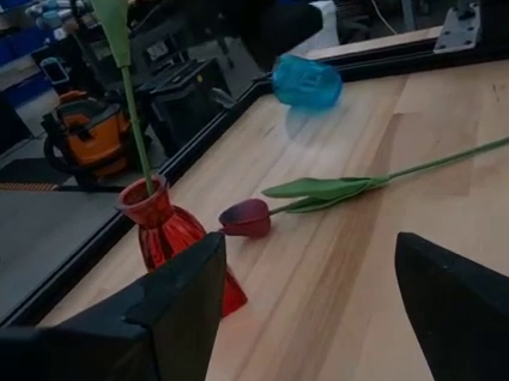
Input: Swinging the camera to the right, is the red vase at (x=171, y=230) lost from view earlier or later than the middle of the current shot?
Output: Earlier.
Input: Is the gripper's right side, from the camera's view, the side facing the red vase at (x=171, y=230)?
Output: No.
